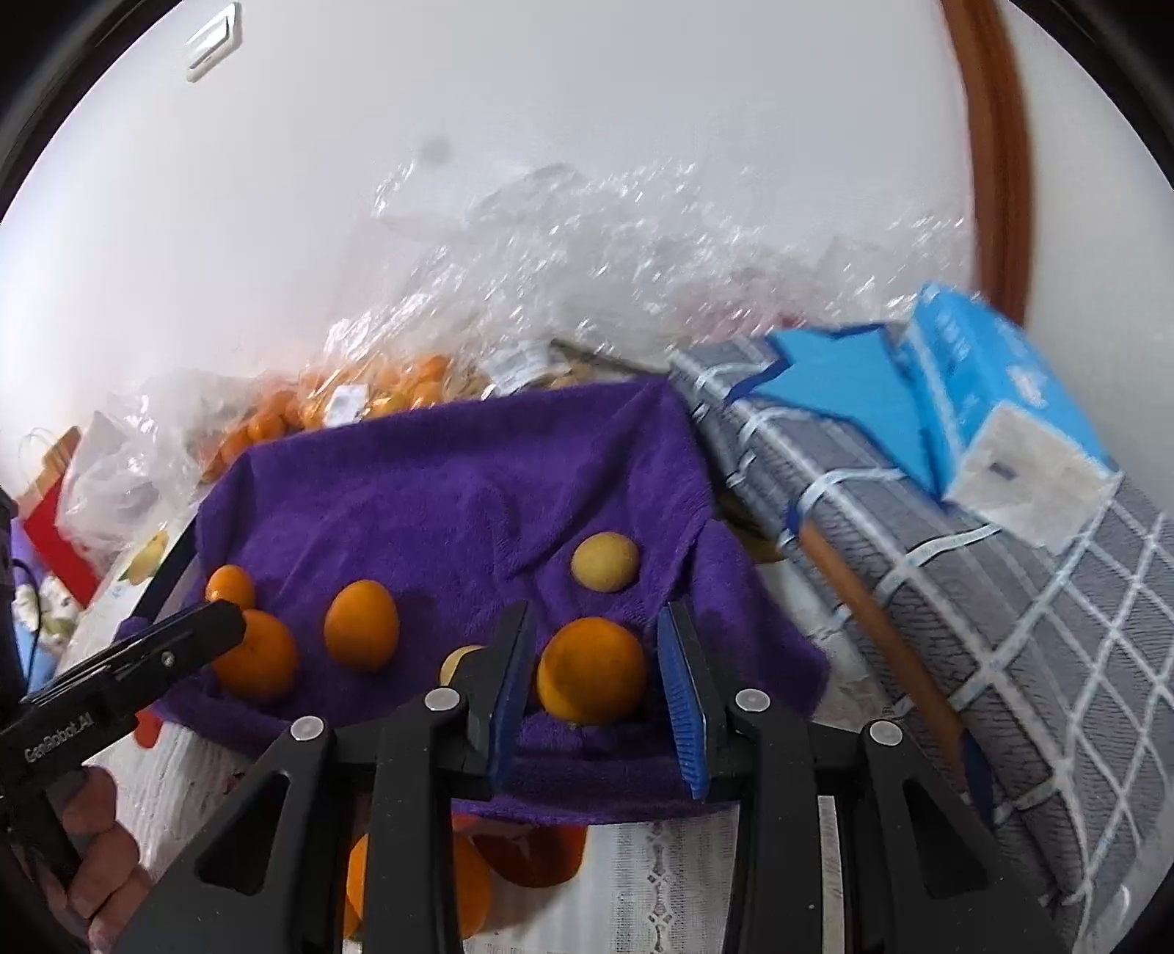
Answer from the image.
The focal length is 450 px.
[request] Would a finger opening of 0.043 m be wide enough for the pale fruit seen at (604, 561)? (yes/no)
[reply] Yes.
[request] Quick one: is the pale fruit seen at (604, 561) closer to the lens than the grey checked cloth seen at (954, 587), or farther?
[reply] Farther.
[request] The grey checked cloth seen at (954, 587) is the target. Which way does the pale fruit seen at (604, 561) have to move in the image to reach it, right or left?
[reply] Right.
